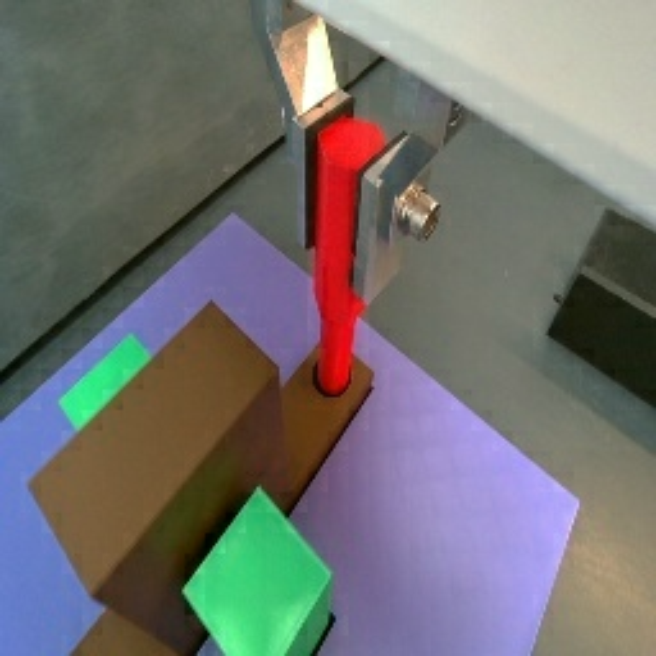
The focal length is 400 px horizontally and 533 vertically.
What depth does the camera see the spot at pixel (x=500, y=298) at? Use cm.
30.5 centimeters.
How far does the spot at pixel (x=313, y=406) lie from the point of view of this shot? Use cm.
18.9 centimeters.
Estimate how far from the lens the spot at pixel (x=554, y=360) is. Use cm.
27.8 centimeters.
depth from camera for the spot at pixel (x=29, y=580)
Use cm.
16.0 centimeters.
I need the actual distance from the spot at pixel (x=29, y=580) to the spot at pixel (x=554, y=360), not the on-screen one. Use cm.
31.1 centimeters.
